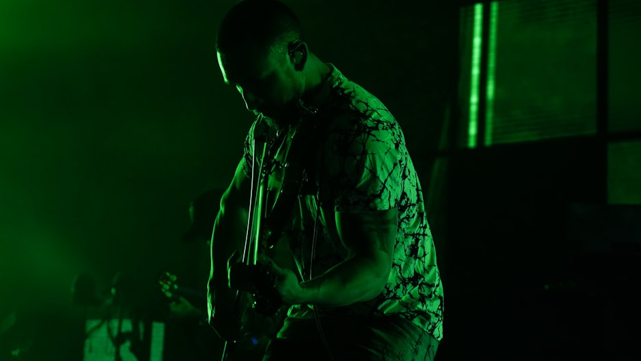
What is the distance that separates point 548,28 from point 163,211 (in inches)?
158

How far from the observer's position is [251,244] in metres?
3.39

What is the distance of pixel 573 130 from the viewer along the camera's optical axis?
32.7 ft

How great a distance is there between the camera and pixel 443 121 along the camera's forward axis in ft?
35.7

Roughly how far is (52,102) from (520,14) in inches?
177

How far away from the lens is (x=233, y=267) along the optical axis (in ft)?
10.2

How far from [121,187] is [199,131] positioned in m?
0.85

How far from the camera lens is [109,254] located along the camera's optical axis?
13.0 m

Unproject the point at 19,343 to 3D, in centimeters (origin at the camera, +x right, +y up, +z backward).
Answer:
(-239, -130, -1222)

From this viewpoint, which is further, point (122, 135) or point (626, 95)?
point (122, 135)

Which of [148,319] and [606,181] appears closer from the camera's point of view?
[606,181]

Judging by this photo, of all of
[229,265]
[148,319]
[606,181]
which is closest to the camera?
[229,265]

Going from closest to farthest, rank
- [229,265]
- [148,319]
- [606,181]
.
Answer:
1. [229,265]
2. [606,181]
3. [148,319]

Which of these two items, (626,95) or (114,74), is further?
(114,74)

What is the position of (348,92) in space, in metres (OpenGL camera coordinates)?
(0.07, 0.22, -3.88)

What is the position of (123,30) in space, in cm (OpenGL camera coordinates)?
(-166, 127, -1296)

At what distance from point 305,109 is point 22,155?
9681 millimetres

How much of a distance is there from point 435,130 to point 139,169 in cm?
309

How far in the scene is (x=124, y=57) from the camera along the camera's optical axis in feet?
42.6

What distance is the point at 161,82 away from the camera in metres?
12.9

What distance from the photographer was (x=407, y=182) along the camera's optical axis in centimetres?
382

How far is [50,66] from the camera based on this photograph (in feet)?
43.0

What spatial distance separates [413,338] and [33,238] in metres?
9.62
